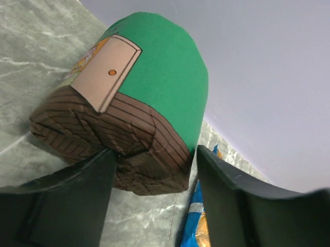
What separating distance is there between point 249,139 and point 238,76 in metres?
0.18

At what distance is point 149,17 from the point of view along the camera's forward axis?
0.14m

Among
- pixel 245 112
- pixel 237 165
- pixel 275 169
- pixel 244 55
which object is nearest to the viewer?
pixel 244 55

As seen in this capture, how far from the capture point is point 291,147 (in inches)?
15.71

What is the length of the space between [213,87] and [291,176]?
14.91 inches

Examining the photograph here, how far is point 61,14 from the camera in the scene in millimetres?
202

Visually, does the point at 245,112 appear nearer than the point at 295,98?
No

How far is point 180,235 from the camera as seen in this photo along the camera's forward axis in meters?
0.26

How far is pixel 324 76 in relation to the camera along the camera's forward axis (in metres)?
0.25

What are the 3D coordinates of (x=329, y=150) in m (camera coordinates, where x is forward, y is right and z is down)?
(0.379, 0.313, 0.048)

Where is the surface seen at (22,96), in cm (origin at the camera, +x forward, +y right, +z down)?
(16.1, -11.5, -2.3)

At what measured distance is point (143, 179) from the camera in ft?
0.48

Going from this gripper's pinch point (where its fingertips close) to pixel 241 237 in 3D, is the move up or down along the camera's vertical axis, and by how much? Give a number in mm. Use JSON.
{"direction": "down", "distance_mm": 21}

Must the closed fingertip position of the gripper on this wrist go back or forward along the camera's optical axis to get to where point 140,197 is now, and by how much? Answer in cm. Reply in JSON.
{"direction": "forward", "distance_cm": 7.6}

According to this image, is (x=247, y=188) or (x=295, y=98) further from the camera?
(x=295, y=98)

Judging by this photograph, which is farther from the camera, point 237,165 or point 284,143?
point 237,165

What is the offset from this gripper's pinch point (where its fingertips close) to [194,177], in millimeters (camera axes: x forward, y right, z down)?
(154, 51, 62)

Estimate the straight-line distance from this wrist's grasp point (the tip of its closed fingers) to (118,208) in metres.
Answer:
0.10

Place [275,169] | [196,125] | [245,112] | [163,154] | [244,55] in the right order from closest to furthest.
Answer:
[163,154]
[196,125]
[244,55]
[245,112]
[275,169]

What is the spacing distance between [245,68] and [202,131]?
0.13 m

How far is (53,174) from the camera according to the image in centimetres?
8.8

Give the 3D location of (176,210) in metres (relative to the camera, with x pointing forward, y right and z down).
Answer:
(0.263, 0.015, 0.112)

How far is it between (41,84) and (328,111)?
1.215 feet

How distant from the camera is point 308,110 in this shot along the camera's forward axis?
11.92 inches

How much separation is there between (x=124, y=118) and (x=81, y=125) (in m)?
0.03

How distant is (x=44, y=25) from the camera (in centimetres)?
18.7

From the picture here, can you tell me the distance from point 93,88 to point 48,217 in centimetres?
6.8
